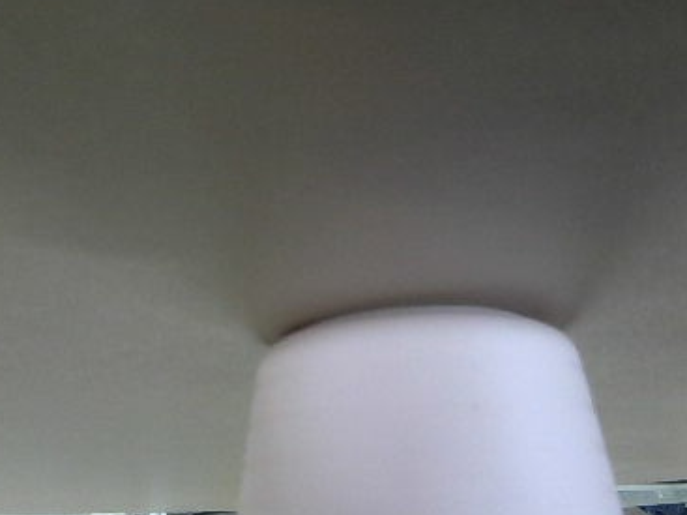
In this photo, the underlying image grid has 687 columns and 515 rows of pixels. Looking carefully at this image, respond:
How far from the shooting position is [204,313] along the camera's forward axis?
5.06 inches

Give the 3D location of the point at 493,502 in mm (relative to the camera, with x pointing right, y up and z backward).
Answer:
(18, -29, -105)

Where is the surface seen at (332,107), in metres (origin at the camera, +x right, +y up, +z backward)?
(-0.001, 0.012, -0.068)

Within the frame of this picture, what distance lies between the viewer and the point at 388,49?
61mm

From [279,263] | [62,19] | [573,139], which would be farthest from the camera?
[279,263]

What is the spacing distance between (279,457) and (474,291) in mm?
35

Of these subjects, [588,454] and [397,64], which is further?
[588,454]

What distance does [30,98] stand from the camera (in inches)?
2.57

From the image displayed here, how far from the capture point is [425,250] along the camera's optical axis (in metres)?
0.104

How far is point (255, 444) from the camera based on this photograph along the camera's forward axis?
125mm

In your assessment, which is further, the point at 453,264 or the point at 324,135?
the point at 453,264

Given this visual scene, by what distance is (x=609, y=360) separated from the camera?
17.5 cm

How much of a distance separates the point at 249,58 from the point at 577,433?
7.9cm

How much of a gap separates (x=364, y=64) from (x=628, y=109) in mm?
23

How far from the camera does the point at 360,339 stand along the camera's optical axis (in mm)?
121

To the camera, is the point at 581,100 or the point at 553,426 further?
the point at 553,426

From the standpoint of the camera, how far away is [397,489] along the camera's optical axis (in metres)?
0.105

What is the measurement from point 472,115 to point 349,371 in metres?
0.055

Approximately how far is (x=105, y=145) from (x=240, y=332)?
71mm

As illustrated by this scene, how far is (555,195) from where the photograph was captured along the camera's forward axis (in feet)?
0.290

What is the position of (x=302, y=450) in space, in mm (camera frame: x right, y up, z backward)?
(-5, -25, -114)

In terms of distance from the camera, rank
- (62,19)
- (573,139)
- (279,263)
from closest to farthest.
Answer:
(62,19)
(573,139)
(279,263)
